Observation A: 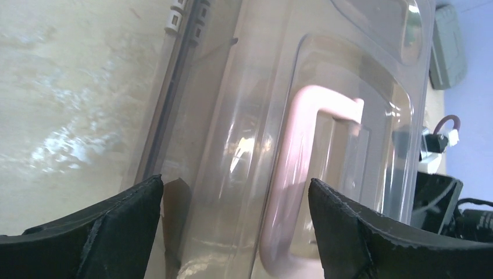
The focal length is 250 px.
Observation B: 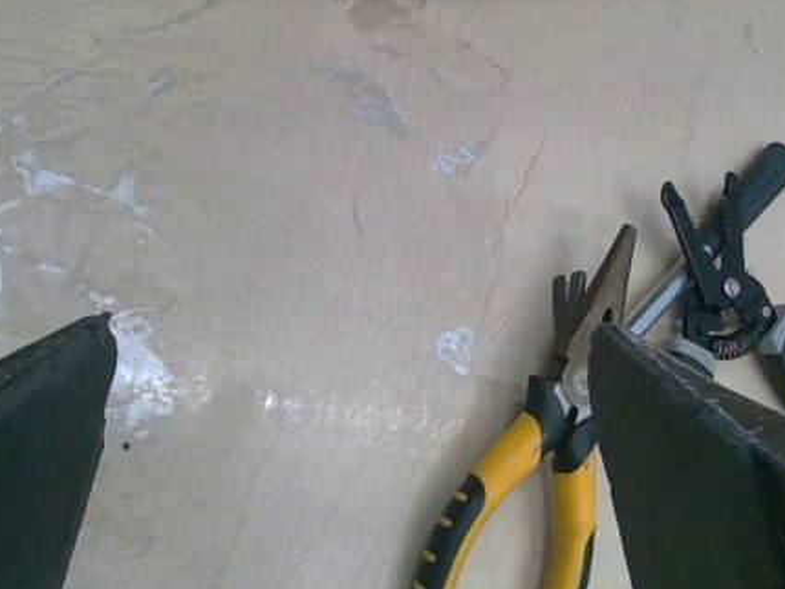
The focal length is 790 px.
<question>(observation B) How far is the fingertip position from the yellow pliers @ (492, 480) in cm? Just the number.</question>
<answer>12.6</answer>
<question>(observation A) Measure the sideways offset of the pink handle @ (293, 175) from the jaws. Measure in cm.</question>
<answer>right 3.1</answer>
